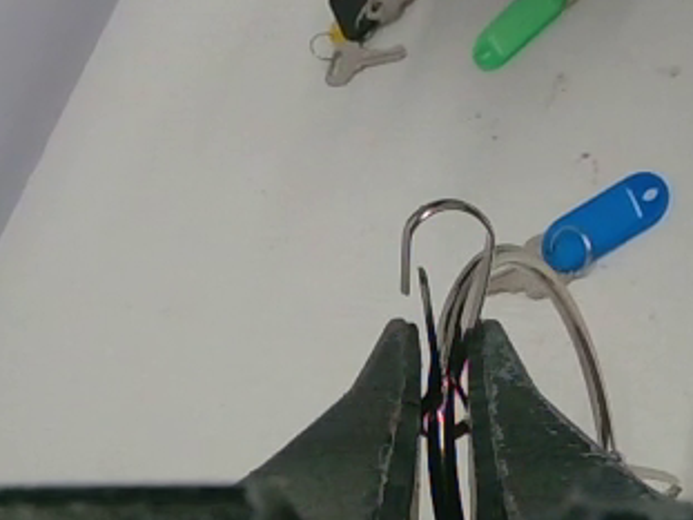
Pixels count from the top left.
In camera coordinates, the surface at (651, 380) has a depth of 0.257 m.
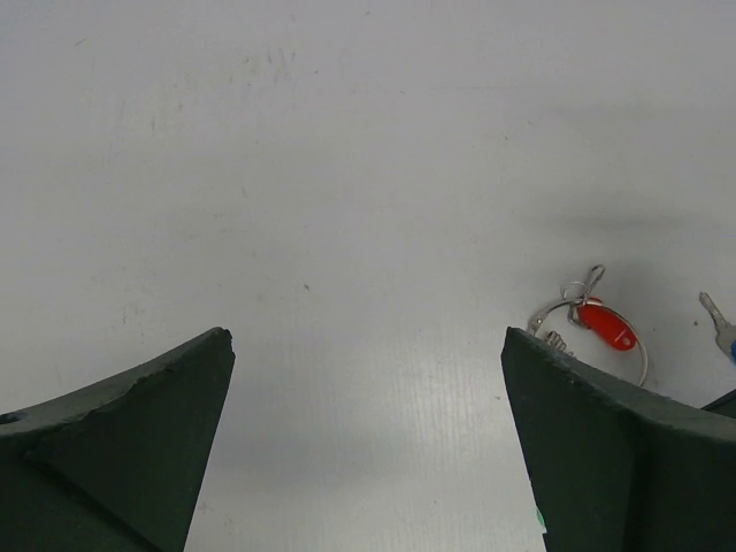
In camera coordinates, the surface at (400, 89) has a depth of 0.383 m.
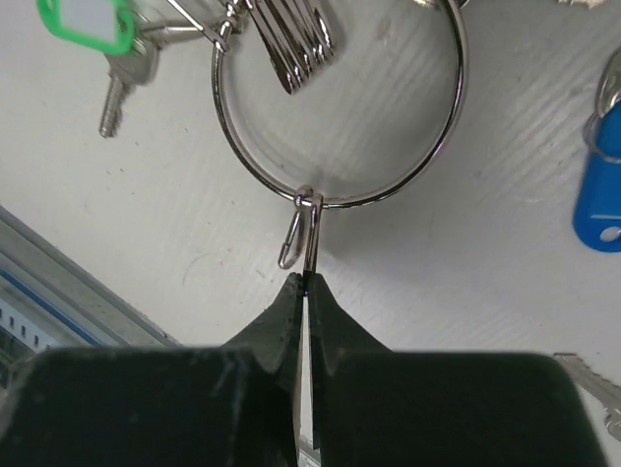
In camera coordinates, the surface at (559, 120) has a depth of 0.112 m.
